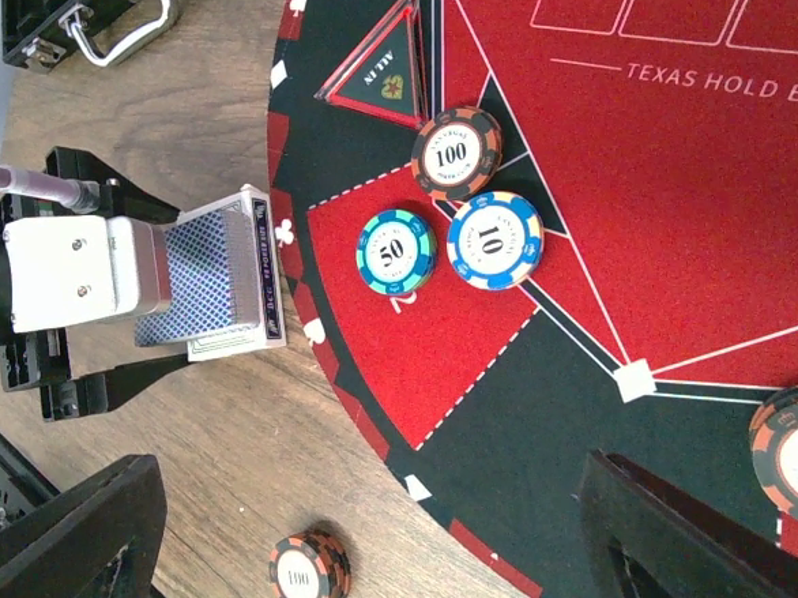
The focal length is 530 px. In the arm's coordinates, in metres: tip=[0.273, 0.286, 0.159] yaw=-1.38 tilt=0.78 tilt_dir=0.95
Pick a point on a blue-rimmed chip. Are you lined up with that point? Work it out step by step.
Blue-rimmed chip: at (496, 230)
Going straight down, the gripper lands at: (569, 408)
Gap right in the picture ≈ -0.023 m
Gap up in the picture ≈ 0.072 m
Picture right, in the arm's axes = (cos(yaw), sin(yaw)) = (cos(-1.38), sin(-1.38)) = (0.190, -0.982)
Picture up, in the arm's axes = (-sin(yaw), cos(yaw)) = (0.982, 0.190)
Move = gap right × picture right + gap up × picture up = -0.023 × (0.190, -0.982) + 0.072 × (0.982, 0.190) = (0.066, 0.036) m
New position = tip + move = (0.273, 0.286) + (0.066, 0.036) = (0.339, 0.322) m
Length of the move = √(0.066² + 0.036²) = 0.075 m
Lined up (within 0.02 m)? 0.075 ≥ 0.02, so no
